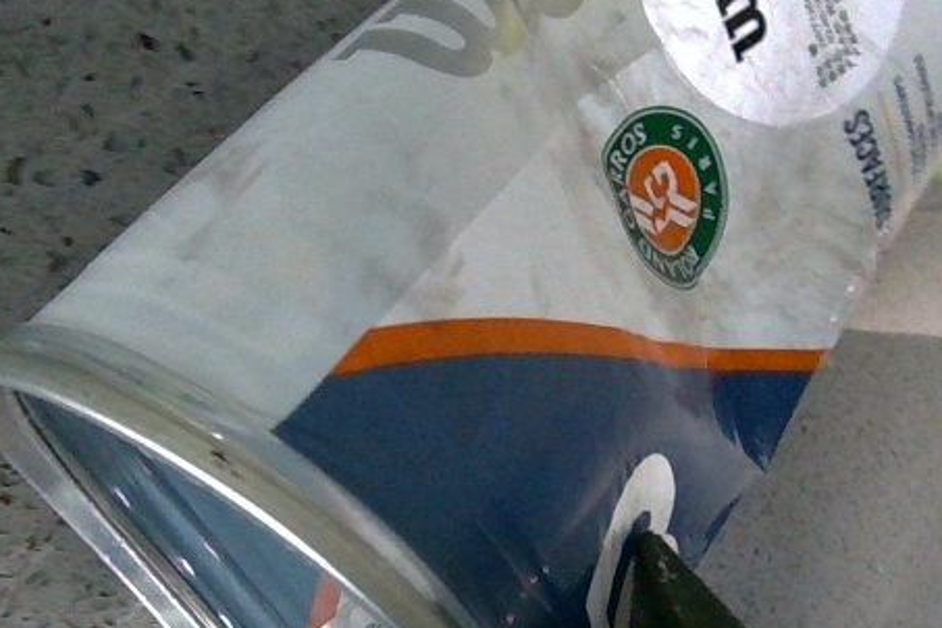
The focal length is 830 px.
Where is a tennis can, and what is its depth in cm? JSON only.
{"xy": [562, 302], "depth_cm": 9.4}
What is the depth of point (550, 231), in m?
0.096
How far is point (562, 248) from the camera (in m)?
0.097
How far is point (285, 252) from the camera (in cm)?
7.9
